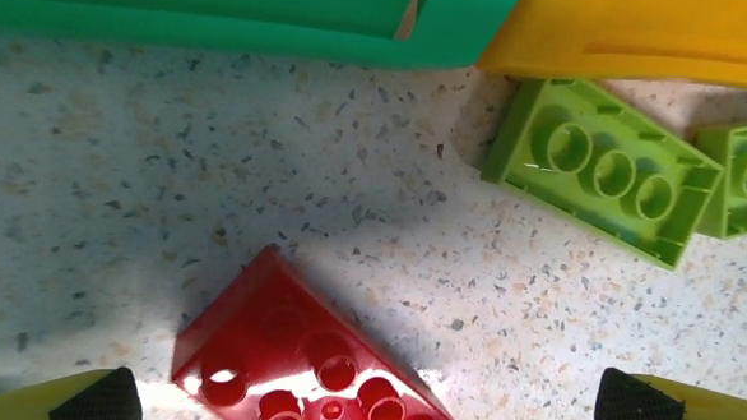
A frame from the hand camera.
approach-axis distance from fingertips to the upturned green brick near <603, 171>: 2.2 inches.
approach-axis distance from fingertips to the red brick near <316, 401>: 0.4 inches.
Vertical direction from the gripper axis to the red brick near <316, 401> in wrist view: Down.
